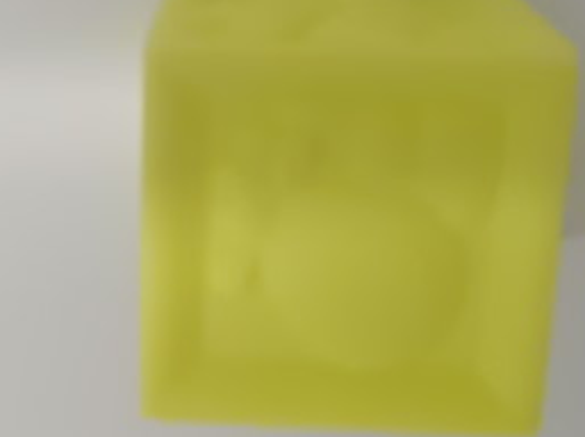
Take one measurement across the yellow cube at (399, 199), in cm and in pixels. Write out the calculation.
True span ≈ 5.3 cm
Edge pixels: (147, 192), (561, 205)
Apparent span = √((561 − 147)² + (205 − 192)²) = 414 px
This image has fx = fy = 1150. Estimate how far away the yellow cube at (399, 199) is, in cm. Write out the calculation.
Distance from the camera = focal length × true span / apparent span = 1150 × 5.3 / 414 = 14.7 cm
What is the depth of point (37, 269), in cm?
20.9
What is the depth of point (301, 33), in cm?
15.6
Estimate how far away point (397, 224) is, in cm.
15.0
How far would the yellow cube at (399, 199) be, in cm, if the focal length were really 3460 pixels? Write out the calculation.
Distance from the camera = focal length × true span / apparent span = 3460 × 5.3 / 414 = 44.3 cm
